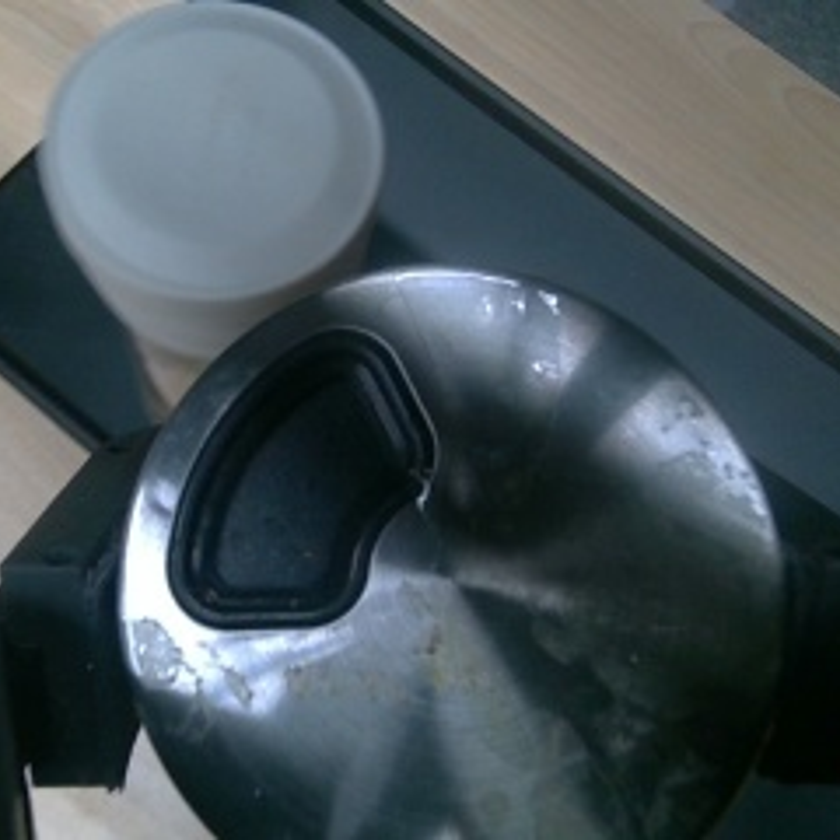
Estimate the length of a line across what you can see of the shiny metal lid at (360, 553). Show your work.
True size: about 5.9 cm
Endpoints: (127, 553), (778, 553)
Apparent size = 778 - 127 = 651 px
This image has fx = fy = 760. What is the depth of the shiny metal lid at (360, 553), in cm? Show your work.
Distance from the camera = focal length * true size / apparent size = 760 * 5.9 / 651 = 6.9 cm
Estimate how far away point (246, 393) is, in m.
0.072
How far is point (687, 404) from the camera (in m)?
0.070
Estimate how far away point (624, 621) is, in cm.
6.8
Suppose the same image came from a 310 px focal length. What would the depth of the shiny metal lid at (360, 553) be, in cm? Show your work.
Distance from the camera = focal length * true size / apparent size = 310 * 5.9 / 651 = 2.8 cm
